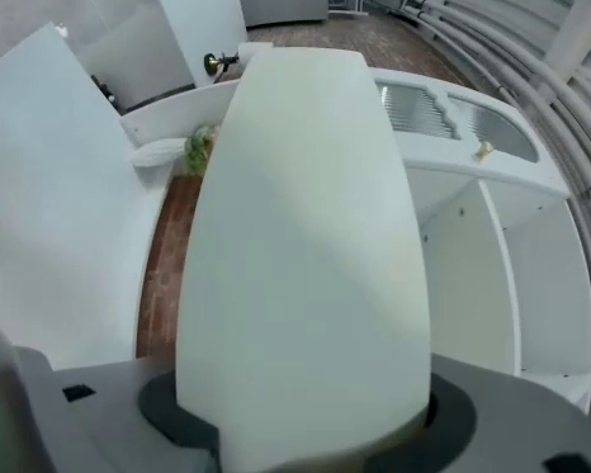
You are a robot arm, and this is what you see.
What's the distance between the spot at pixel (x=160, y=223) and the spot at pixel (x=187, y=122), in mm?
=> about 374 millimeters
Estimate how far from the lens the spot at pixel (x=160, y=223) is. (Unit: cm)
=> about 63.3 centimeters
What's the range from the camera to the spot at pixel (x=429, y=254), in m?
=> about 0.360 meters
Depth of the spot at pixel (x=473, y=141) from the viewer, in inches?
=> about 8.7 inches
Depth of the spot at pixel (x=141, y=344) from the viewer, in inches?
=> about 19.5 inches
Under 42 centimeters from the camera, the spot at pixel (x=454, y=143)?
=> yes
